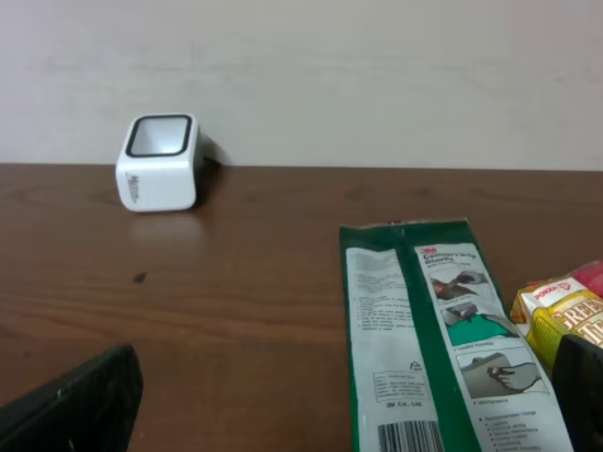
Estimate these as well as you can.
1. Is the packet at x=453, y=399 further left than the gripper is?
no
2. What is the two-direction offset between the gripper axis and the barcode?
Aiming the tool tip at the barcode without moving forward requires 41 mm to the right and 141 mm down.
3. how much further does the gripper need to advance to be level with the barcode
The forward offset of the barcode from the gripper's fingertips along the gripper's pointing direction is 95 mm.
4. distance camera the packet at x=453, y=399
The packet at x=453, y=399 has a depth from the camera of 261 mm.
